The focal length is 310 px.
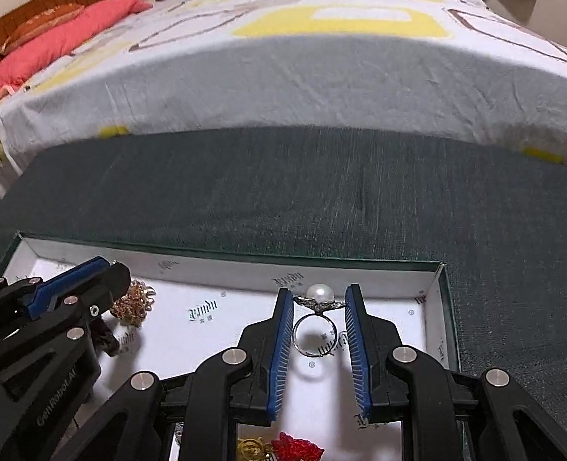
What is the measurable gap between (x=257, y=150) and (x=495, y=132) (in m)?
0.248

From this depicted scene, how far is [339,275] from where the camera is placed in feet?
0.486

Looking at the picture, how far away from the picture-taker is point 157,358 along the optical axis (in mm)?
155

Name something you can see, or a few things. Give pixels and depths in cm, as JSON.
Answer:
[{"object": "gold charm", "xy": [252, 449], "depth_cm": 11.6}, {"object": "white pearl", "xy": [319, 294], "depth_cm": 11.8}, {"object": "red knot", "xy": [298, 453], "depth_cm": 11.0}, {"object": "shallow white-lined box", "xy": [445, 301], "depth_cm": 12.2}]

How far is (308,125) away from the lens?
0.310 m

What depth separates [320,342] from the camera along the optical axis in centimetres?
14.9

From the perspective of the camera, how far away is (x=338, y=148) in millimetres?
274

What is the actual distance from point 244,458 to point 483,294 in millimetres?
161

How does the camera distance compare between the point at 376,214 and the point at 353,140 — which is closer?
the point at 376,214

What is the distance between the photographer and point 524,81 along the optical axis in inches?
8.25

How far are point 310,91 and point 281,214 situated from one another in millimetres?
147

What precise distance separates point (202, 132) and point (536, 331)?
36.0 cm

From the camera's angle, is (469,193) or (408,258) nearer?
(408,258)

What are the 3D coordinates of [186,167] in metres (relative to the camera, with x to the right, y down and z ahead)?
(-0.097, -0.061, 0.290)

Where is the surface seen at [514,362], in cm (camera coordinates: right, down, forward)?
(12.3, 7.5, 12.1)

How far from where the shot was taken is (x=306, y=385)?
136 mm

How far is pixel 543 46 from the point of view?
0.265 meters

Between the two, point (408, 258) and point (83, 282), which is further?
point (408, 258)
